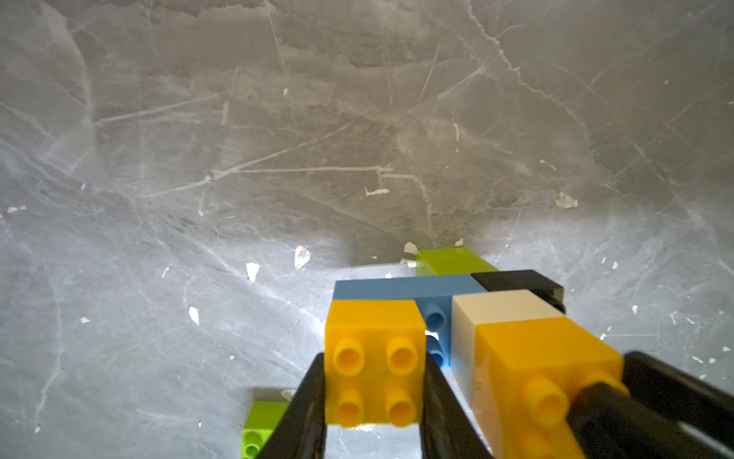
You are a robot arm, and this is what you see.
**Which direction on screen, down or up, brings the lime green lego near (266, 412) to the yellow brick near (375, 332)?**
up

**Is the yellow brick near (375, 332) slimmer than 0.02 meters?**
no

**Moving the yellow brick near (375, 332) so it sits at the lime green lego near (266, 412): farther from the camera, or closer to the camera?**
farther

